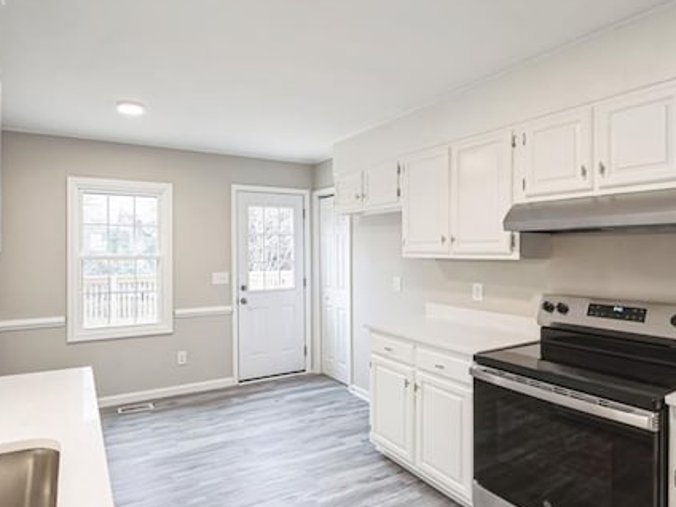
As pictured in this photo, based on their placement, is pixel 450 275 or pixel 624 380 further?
pixel 450 275

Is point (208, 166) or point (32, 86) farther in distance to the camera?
point (208, 166)

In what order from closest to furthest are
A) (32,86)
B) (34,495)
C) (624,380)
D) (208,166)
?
(34,495) → (624,380) → (32,86) → (208,166)

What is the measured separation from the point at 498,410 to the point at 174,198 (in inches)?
136

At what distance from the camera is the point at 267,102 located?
314 cm

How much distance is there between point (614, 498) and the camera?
1.85 meters

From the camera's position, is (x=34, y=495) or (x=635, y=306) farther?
(x=635, y=306)

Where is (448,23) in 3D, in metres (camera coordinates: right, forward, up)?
(0.50, 2.14, 1.06)

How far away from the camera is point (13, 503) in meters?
1.11

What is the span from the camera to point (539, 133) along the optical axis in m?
2.52

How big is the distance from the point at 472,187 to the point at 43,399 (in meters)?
2.48

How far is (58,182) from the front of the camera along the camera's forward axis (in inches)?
149

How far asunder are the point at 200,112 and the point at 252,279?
2.07 meters

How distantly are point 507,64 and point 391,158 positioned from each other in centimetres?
110

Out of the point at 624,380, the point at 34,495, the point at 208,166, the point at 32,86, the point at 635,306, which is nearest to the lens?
the point at 34,495

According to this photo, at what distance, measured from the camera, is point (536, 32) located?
227cm

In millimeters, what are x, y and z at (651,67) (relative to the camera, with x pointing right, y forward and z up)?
(1360, 2125, 815)

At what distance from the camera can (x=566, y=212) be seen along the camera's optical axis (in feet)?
7.47

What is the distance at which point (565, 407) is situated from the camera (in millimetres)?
1982

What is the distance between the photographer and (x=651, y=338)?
7.23ft

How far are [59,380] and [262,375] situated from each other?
3.25 meters

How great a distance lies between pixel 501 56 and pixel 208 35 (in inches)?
61.0

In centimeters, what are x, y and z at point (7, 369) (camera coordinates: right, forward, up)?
(-284, 358, -99)
